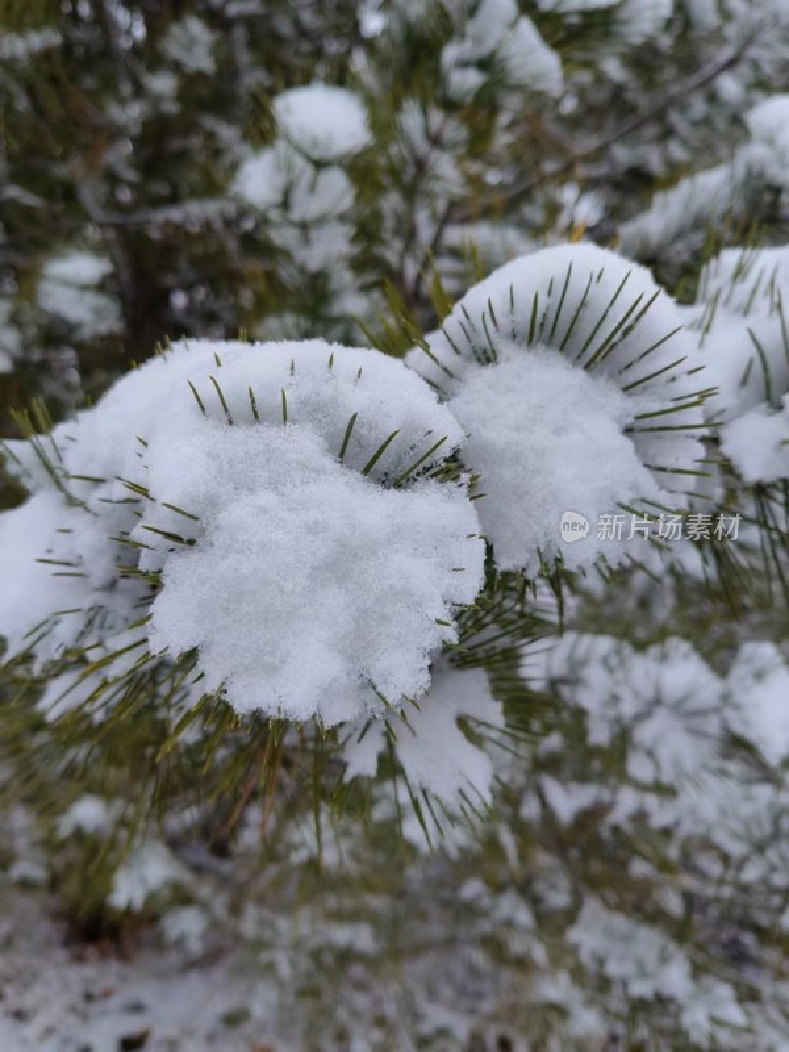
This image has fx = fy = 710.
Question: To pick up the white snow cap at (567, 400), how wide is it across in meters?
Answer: 0.120

